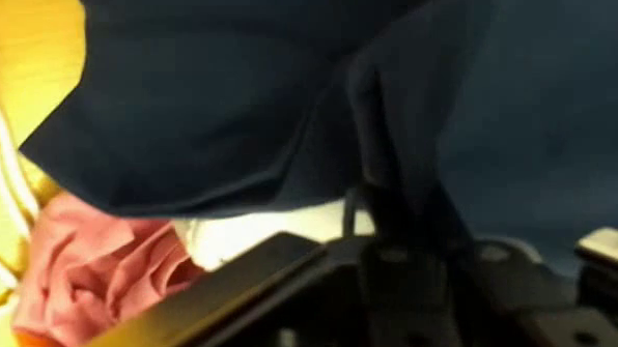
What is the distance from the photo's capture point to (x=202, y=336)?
0.103 metres

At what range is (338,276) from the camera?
0.125 meters

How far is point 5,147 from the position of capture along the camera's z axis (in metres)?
0.387

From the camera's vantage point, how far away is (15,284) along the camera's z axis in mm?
415

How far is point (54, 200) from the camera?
399 mm

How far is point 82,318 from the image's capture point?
0.406 m

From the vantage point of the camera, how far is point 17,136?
1.277 ft

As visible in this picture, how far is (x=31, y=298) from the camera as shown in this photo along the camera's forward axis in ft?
1.318
